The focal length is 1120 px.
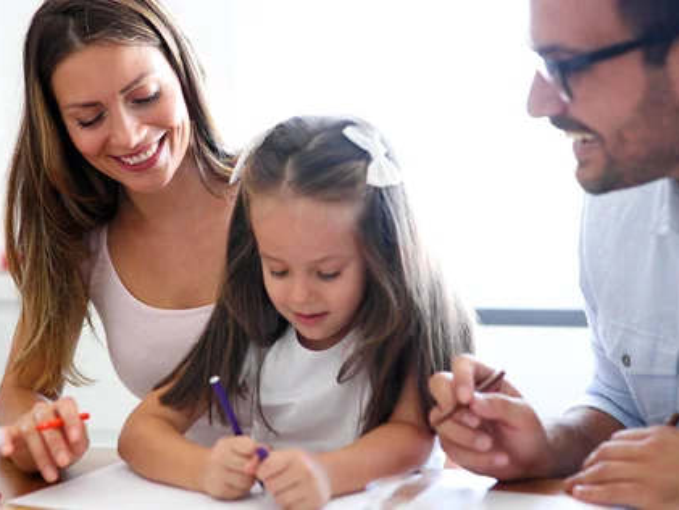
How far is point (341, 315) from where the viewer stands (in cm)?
139

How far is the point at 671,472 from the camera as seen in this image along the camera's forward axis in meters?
1.12

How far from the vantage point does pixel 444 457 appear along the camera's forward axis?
4.83 feet

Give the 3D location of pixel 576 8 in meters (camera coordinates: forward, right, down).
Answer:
(1.20, 0.25, -0.26)

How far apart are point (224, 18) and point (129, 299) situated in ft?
5.37

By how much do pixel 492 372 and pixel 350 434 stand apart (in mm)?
266

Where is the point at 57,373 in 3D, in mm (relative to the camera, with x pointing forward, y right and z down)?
(1667, -421, 177)

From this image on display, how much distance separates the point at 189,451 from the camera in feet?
4.27

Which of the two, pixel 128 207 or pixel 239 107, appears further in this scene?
pixel 239 107

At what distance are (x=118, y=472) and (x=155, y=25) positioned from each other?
641 mm

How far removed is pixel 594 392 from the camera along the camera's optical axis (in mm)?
1460

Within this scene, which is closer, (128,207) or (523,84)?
(128,207)

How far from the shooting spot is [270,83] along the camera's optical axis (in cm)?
319

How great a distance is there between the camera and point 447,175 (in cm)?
302

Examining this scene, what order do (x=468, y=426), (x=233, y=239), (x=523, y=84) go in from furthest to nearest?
1. (x=523, y=84)
2. (x=233, y=239)
3. (x=468, y=426)

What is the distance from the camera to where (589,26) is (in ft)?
3.92

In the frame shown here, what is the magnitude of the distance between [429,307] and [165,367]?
476 millimetres

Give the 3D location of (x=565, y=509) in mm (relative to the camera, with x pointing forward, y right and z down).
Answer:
(1130, 225, 254)

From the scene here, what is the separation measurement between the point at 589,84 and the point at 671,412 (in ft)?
1.43

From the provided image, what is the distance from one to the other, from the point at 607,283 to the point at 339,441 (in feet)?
1.30

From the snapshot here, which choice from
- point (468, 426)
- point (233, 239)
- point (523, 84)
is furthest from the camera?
point (523, 84)

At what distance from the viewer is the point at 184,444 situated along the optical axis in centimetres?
132
